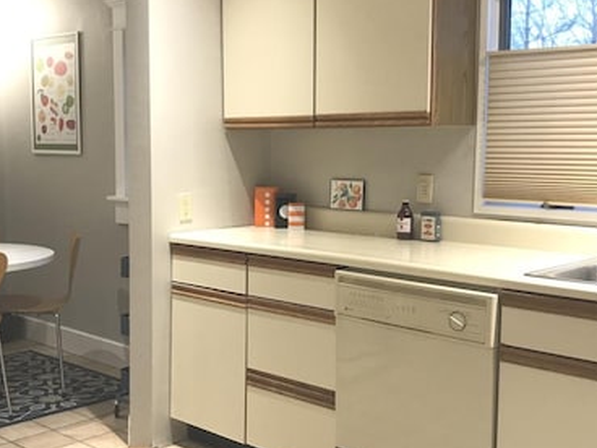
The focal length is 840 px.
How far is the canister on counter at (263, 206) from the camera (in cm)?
380.7
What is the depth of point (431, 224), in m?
3.30
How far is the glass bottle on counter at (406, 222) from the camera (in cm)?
336.7
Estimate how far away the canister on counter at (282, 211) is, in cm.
381.1
